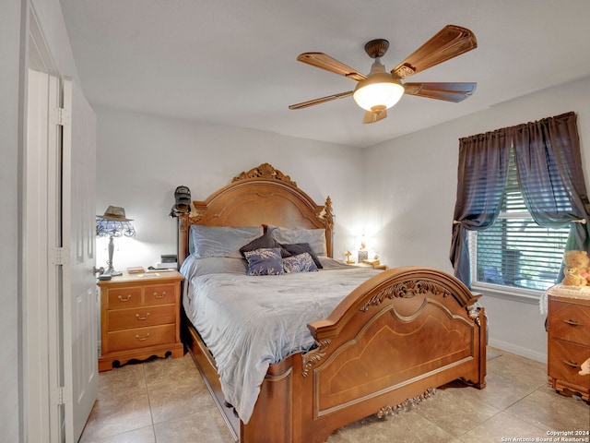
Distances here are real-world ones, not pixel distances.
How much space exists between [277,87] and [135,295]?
2369 mm

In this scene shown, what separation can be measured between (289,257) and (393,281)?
1.58m

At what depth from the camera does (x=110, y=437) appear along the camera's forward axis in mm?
1882

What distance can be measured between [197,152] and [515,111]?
353 cm

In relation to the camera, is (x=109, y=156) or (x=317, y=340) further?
(x=109, y=156)

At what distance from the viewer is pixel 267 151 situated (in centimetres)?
426

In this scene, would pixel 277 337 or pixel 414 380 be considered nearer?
pixel 277 337

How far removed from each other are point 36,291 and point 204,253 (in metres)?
1.78

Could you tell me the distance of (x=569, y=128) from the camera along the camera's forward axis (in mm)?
2764

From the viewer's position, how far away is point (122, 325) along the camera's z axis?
2.88 metres

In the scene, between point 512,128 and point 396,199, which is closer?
point 512,128

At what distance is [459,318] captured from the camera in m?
2.32

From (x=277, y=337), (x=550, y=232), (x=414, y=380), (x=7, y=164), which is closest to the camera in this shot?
(x=7, y=164)

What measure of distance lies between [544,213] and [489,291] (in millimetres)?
1011

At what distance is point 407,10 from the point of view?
74.0 inches

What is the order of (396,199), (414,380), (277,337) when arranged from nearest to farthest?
1. (277,337)
2. (414,380)
3. (396,199)

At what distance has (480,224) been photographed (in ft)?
11.2

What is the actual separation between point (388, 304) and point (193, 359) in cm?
204

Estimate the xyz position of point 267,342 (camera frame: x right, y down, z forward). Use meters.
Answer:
(-0.14, 0.62, 1.58)

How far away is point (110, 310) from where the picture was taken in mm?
2834

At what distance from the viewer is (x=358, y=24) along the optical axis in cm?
199

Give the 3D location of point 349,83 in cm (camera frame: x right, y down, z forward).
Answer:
(49, -123, 277)

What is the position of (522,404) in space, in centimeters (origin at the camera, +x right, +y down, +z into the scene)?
(163, 132, 223)
